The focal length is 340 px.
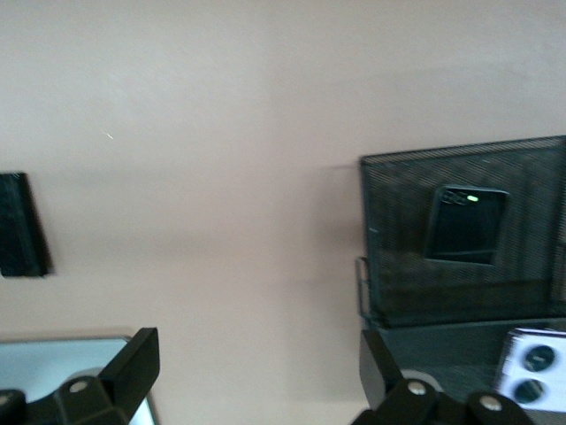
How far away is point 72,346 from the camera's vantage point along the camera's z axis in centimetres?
54.1

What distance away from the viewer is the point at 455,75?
15.15 inches

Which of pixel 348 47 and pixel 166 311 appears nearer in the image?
pixel 348 47

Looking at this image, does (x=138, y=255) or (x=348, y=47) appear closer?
(x=348, y=47)

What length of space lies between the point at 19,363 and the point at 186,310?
31.1 cm

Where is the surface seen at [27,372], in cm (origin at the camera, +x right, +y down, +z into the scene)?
(-42.7, 26.3, 56.3)

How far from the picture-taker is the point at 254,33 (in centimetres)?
39.0

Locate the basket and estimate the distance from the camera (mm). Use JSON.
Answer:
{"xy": [398, 265], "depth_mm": 456}

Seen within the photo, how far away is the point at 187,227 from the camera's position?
0.469m

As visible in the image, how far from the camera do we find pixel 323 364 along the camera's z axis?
1.697ft

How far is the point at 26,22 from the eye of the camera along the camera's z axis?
40.8 centimetres

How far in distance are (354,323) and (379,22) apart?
0.387 metres

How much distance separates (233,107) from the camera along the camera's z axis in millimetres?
416

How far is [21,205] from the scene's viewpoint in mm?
470

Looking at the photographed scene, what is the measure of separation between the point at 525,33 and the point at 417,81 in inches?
4.68

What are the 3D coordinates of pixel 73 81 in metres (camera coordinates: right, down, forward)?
(-0.264, -0.165, 0.424)

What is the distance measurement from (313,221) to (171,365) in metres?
0.332

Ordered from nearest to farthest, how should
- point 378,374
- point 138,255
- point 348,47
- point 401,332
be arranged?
point 378,374 → point 401,332 → point 348,47 → point 138,255
